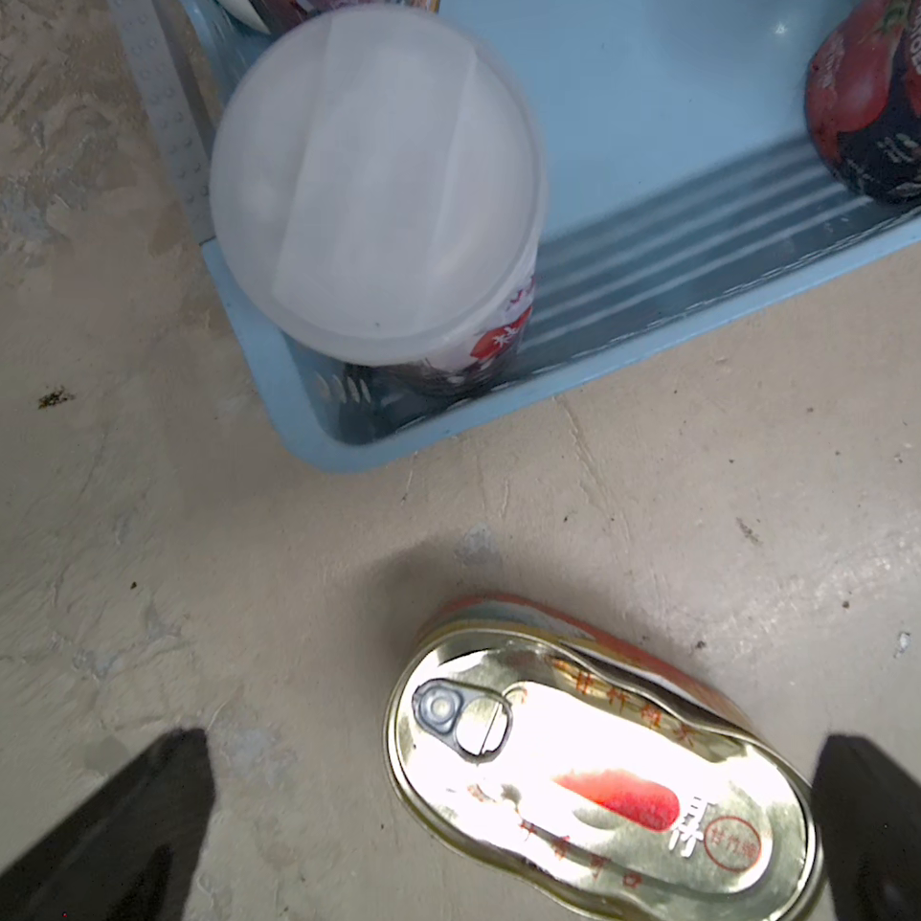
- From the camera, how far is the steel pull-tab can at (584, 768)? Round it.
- 20 centimeters
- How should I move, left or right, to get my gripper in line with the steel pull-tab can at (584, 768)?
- Right
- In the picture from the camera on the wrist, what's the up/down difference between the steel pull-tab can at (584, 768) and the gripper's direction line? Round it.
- 10 centimeters down
